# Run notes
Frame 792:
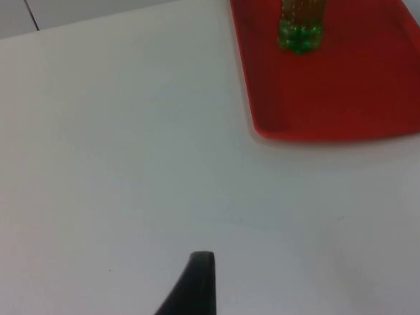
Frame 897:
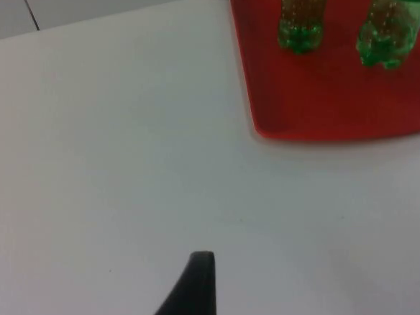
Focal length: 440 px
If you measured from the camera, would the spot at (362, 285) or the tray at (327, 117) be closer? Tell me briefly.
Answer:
Pretty sure it's the spot at (362, 285).
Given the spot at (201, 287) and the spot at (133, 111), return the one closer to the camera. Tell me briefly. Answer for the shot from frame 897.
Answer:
That would be the spot at (201, 287).
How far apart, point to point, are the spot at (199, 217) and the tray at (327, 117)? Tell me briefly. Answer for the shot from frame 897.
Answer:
About 207 mm, straight-line.
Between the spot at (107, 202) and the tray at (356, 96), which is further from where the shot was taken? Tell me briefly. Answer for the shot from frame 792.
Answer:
The tray at (356, 96) is deeper.
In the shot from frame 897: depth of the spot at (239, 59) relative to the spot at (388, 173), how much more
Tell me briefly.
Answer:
My estimate is 145 mm.
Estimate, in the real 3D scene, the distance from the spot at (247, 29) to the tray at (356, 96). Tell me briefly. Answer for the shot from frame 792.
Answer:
Estimated: 204 mm.
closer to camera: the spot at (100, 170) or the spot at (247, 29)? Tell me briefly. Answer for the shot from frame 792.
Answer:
The spot at (100, 170) is closer to the camera.
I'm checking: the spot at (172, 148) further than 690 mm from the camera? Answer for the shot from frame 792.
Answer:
no
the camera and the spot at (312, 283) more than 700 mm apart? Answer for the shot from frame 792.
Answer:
no
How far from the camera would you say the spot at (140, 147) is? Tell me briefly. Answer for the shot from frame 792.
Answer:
About 534 mm from the camera.
